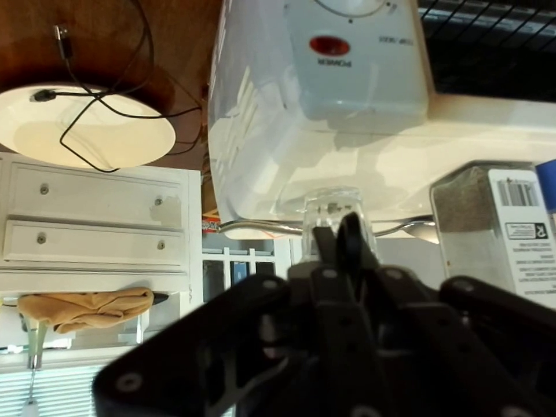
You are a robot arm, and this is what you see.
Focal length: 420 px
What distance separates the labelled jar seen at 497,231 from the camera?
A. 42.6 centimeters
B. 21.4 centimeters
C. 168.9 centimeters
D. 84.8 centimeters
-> B.
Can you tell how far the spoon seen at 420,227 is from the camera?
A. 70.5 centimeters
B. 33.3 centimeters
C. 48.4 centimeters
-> B.
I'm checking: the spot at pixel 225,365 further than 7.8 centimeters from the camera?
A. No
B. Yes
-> B.
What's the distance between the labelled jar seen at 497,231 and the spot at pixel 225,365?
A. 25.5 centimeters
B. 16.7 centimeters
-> B.
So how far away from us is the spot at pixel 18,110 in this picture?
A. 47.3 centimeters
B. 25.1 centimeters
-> A.
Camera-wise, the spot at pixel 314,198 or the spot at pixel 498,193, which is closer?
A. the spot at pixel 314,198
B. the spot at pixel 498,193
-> B.
